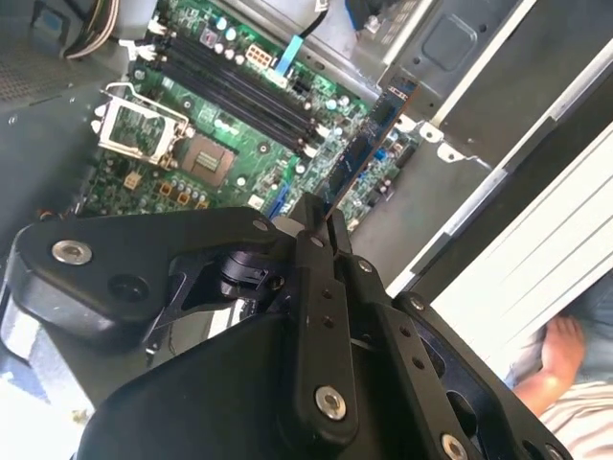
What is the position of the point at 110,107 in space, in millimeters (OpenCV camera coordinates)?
(-158, -98, 304)

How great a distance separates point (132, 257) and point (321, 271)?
4.8 centimetres

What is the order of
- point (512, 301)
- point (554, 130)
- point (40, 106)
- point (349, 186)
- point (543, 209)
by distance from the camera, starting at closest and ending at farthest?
1. point (349, 186)
2. point (554, 130)
3. point (40, 106)
4. point (543, 209)
5. point (512, 301)

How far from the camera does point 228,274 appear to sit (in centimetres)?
10.4

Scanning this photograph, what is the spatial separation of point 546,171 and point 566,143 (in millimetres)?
15

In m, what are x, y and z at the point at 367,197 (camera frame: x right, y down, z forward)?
(0.059, -0.030, 0.367)

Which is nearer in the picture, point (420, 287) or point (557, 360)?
point (420, 287)

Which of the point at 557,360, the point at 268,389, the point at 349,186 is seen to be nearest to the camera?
the point at 268,389

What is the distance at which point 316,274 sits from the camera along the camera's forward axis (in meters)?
0.096

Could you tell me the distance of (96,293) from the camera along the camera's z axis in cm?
6.5

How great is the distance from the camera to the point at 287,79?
0.310 m

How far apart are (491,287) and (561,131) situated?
31.6 cm

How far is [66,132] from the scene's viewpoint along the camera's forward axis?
277 mm

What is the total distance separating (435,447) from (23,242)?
0.079 metres

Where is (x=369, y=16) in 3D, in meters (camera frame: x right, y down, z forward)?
(0.043, -0.144, 0.254)

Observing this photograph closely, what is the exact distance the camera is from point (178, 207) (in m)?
0.374

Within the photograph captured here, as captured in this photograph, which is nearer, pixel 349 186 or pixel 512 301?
pixel 349 186

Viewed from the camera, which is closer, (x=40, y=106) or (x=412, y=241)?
(x=40, y=106)

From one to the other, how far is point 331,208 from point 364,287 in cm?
4.5

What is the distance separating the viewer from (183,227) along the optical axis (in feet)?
0.304

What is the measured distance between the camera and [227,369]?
0.223 ft

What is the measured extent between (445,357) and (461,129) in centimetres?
24.2

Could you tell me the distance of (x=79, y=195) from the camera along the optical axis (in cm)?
36.9
